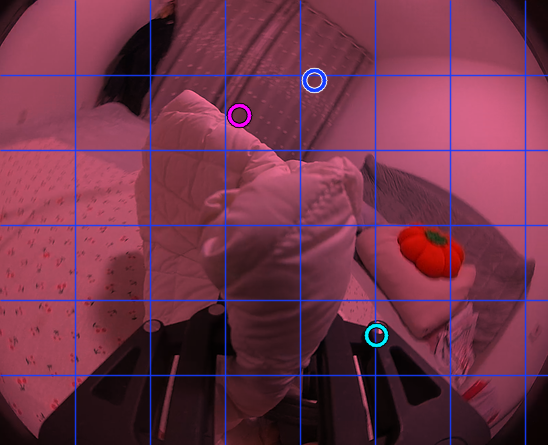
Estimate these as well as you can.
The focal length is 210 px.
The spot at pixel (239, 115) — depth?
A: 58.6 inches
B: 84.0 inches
B
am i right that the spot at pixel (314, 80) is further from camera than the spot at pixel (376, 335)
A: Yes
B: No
A
